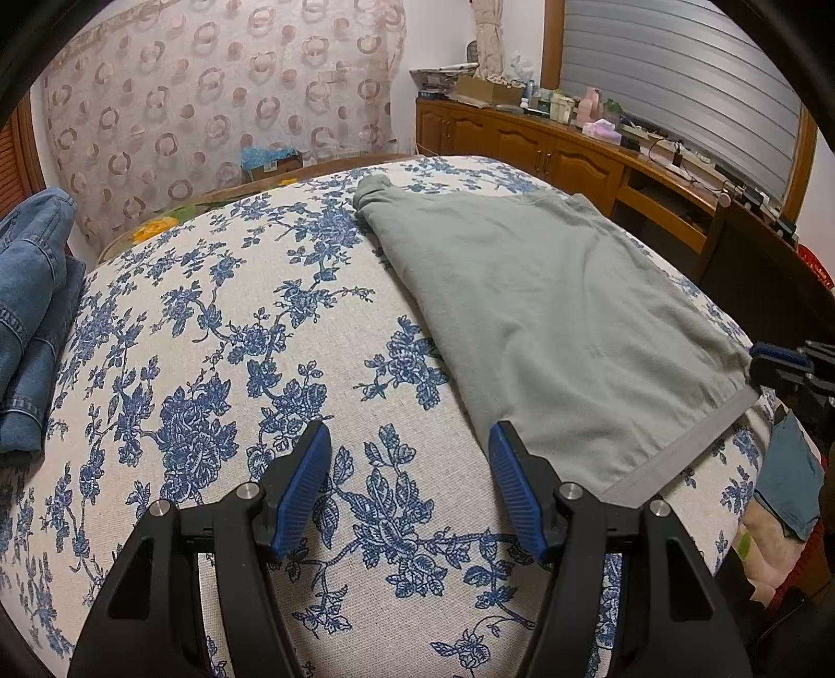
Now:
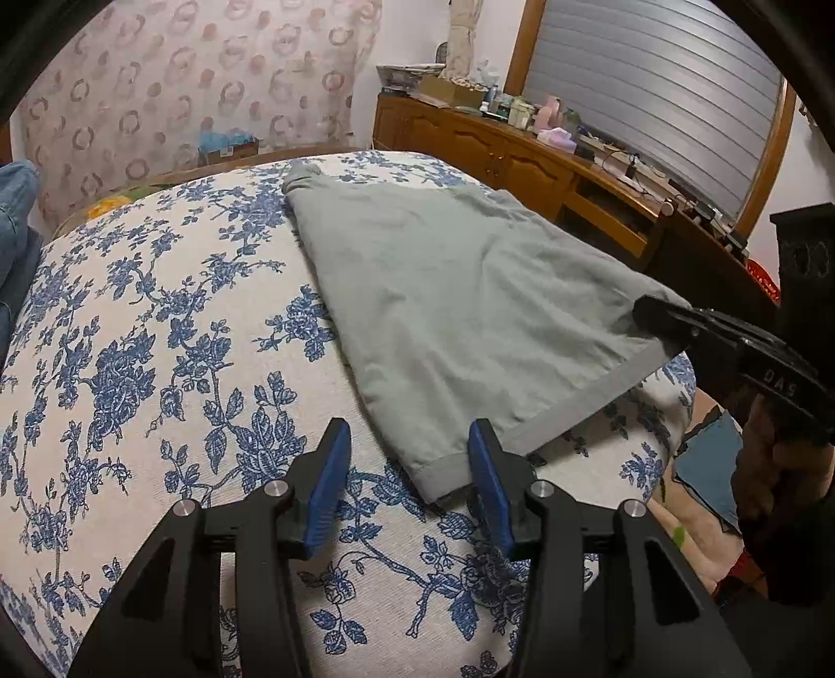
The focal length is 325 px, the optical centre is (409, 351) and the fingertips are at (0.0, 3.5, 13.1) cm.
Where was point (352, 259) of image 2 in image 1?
[452, 283]
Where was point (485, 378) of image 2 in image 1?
[613, 414]
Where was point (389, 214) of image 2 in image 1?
[478, 227]
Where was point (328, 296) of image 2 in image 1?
[432, 328]
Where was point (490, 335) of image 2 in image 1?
[609, 364]
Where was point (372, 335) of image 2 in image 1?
[490, 374]
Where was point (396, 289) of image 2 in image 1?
[506, 316]
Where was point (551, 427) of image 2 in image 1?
[673, 464]
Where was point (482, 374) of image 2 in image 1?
[610, 410]
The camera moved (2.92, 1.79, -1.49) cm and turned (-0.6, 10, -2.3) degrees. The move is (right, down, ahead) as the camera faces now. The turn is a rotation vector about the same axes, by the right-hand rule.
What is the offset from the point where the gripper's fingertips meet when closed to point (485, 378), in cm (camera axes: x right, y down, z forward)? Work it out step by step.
Same point in image 1: (613, 414)
Lens distortion: too large to triangulate
Depth ~ 14.7 cm
Right of the camera = (x - centre x) * depth / focal length = (485 - 409) * 14.7 / 325 = 3.4 cm
Down from the camera = (y - centre y) * depth / focal length = (378 - 351) * 14.7 / 325 = 1.2 cm
Offset = (right, down, depth) - fingertips = (3.4, 1.2, 14.7) - (0.0, 3.5, 13.1) = (3.4, -2.3, 1.6) cm
Between the fingers? no
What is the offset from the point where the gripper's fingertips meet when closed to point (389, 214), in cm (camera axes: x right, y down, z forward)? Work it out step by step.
Same point in image 1: (478, 227)
Lens distortion: too large to triangulate
Depth ~ 24.1 cm
Right of the camera ~ -1.6 cm
Down from the camera ~ -10.9 cm
Offset = (right, down, depth) - fingertips = (-1.6, -10.9, 24.1) - (0.0, 3.5, 13.1) = (-1.6, -14.4, 11.0) cm
Between the fingers? no
